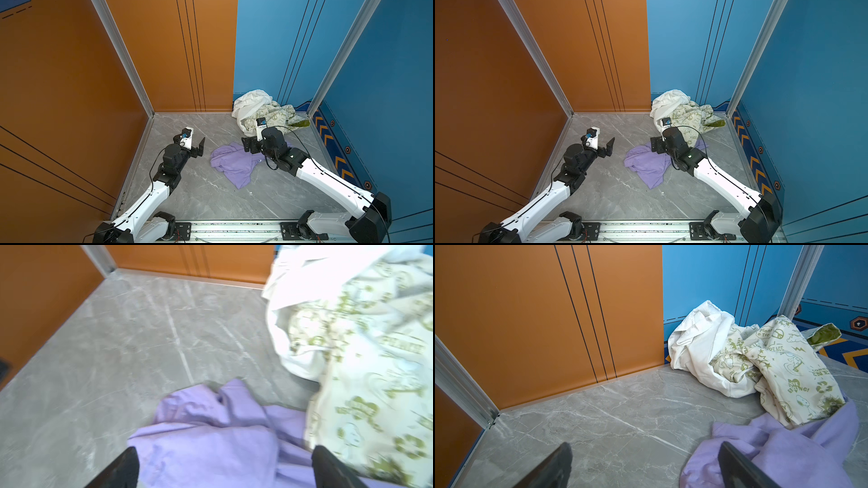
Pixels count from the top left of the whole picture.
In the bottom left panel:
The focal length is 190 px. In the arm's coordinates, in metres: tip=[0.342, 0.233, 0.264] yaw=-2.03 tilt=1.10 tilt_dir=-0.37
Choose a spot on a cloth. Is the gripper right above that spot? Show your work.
Cloth: at (210, 464)
Where the gripper would land: (248, 478)
Error right in the image ~ -0.051 m
Error up in the image ~ 0.016 m
Image right, in the arm's axes = (cos(yaw), sin(yaw)) = (cos(-2.03), sin(-2.03)) = (-0.443, -0.896)
Image up, in the arm's axes = (-sin(yaw), cos(yaw)) = (0.896, -0.443)
Move = error right * image right + error up * image up = -0.051 * (-0.443, -0.896) + 0.016 * (0.896, -0.443) = (0.037, 0.039) m
New position = tip + move = (0.342, 0.233) + (0.037, 0.039) = (0.379, 0.272) m
Length of the move = sqrt(0.037**2 + 0.039**2) = 0.054 m
Lined up (within 0.02 m)? 0.054 >= 0.02, so no
